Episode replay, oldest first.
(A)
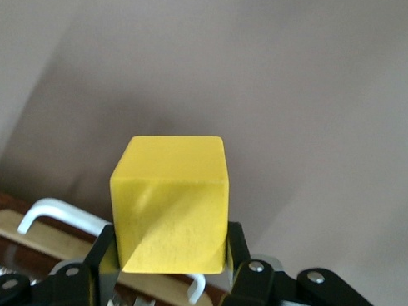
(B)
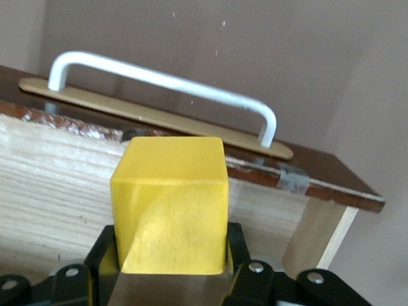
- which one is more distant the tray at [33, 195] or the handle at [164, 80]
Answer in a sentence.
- The farther one is the tray.
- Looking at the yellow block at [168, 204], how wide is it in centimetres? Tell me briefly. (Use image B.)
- The yellow block at [168, 204]: about 4.9 centimetres.
